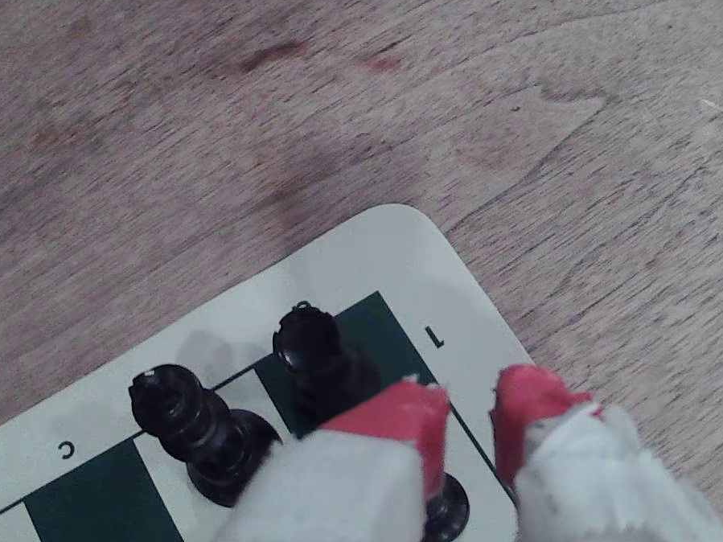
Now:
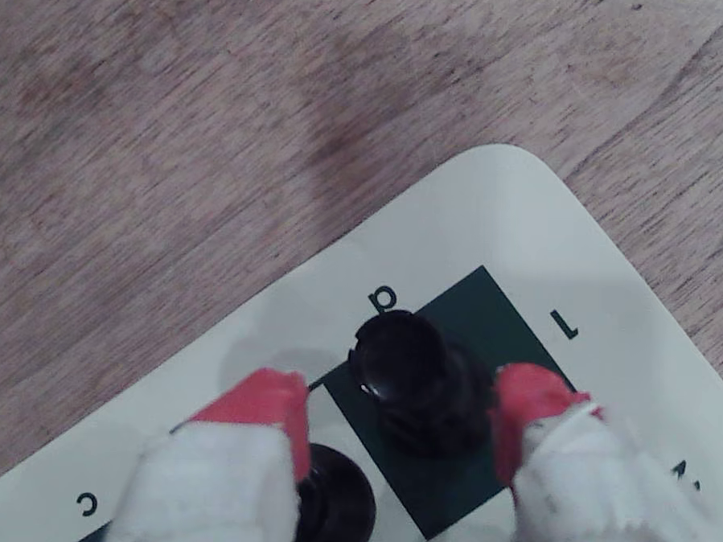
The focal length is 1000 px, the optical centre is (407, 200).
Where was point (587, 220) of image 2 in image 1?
[458, 264]
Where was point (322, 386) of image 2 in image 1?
[252, 370]
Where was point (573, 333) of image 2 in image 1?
[440, 343]
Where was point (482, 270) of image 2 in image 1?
[377, 294]
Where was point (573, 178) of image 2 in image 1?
[451, 233]
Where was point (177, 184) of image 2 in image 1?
[155, 216]
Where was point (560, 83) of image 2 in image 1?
[449, 162]
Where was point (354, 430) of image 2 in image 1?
[274, 403]
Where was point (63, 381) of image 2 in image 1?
[55, 357]
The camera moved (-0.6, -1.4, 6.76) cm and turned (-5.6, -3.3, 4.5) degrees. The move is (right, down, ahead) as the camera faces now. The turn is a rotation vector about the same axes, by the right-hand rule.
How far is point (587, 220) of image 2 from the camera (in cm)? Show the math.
Same point in image 1: (458, 264)
Lens distortion: small
Corrected for the turn = (458, 264) rotated by (5.6, 3.3, -4.5) degrees = (517, 160)
Parallax in x = 517 - 587 = -70 px
Pixels from centre = 517 - 407 = 110 px
Depth = (focal length · move right - pixels from centre · move ahead) / parallax = (1000 · (-0.6) - 110 · 6.76) / (-70) = (-600 - 743.6) / (-70) = -1343.6 / (-70) = 19.2 cm
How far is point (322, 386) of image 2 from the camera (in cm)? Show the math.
Same point in image 1: (252, 370)
Lens distortion: small
Corrected for the turn = (252, 370) rotated by (5.6, 3.3, -4.5) degrees = (322, 279)
Parallax in y = 279 - 386 = -107 px
Pixels from centre = 279 - 200 = 79 px
Depth = (focal length · move down - pixels from centre · move ahead) / parallax = (1000 · (-1.4) - 79 · 6.76) / (-107) = (-1400 - 534.04) / (-107) = -1934.04 / (-107) = 18.1 cm
